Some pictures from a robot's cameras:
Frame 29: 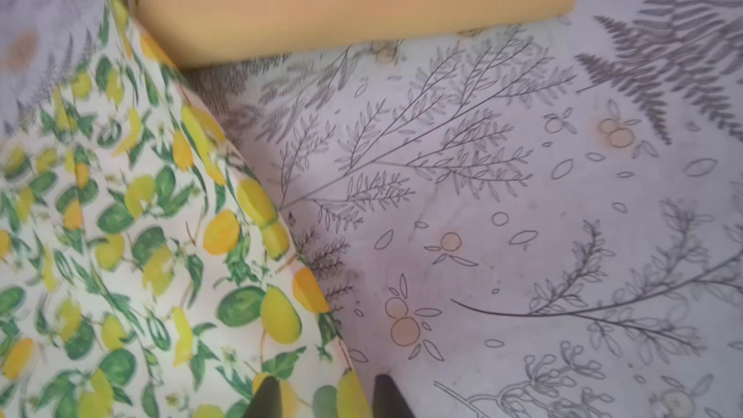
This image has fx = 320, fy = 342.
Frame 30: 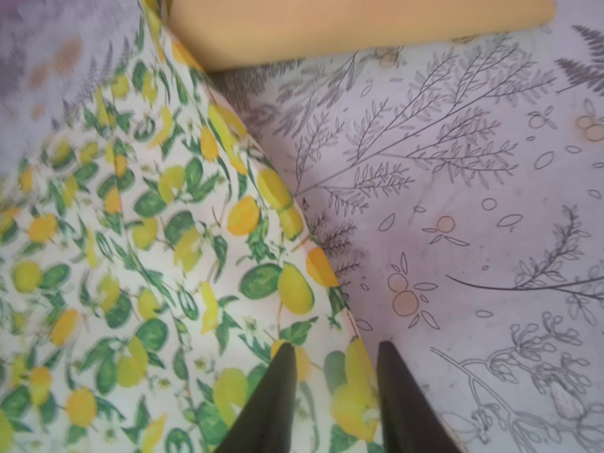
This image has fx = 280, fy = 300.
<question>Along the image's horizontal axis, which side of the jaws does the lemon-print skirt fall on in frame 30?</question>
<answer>left</answer>
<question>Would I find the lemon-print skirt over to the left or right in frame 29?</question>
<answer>left</answer>
